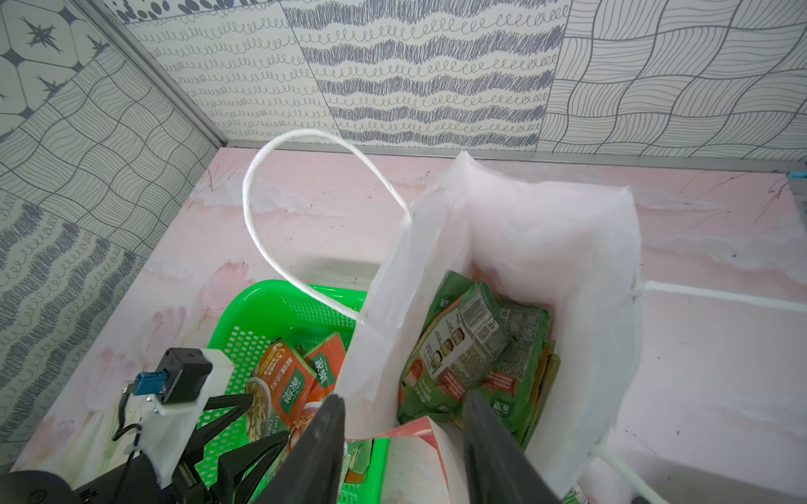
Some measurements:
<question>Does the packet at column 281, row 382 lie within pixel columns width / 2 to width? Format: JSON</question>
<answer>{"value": "no"}</answer>
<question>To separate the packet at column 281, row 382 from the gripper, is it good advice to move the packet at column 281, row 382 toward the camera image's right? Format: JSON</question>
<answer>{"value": "no"}</answer>
